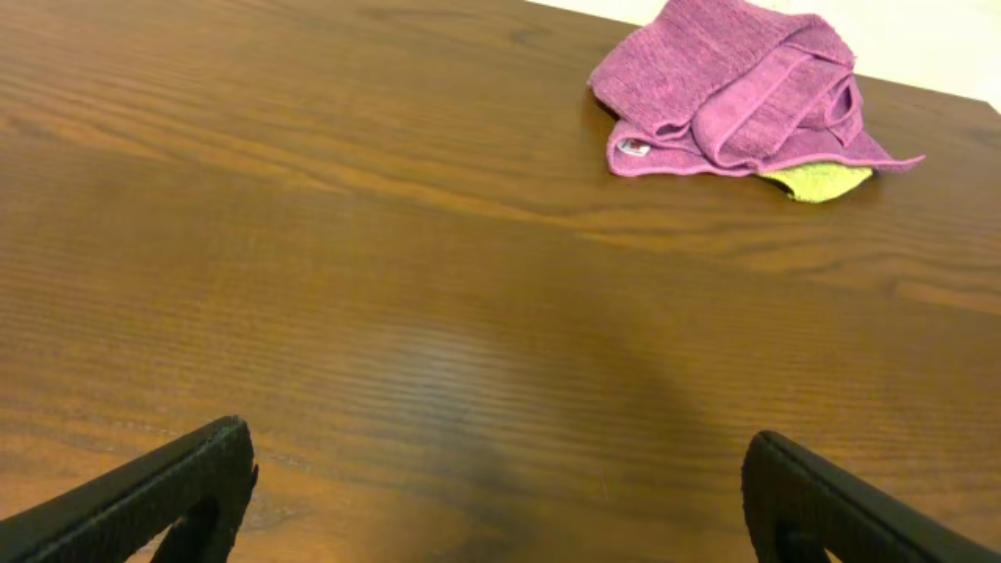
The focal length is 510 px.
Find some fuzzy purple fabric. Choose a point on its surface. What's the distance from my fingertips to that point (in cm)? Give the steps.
Where the fingertips would meet: at (494, 465), depth ≈ 9.5 cm
Fuzzy purple fabric: at (728, 86), depth ≈ 39.5 cm
Forward = object depth - fingertip depth = 39.5 - 9.5 = 30.0 cm
Right of the fingertips ≈ 18.2 cm
Down from the fingertips ≈ -18.6 cm
Distance = √(forward² + right² + down²) = √(30.0² + 18.2² + (-18.6)²) = 39.7 cm
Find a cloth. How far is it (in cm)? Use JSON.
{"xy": [818, 182], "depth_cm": 38.1}
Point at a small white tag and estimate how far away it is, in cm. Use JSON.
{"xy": [634, 147], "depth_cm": 37.4}
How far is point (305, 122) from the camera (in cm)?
34.7
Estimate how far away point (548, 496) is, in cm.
21.4
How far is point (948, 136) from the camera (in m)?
0.502
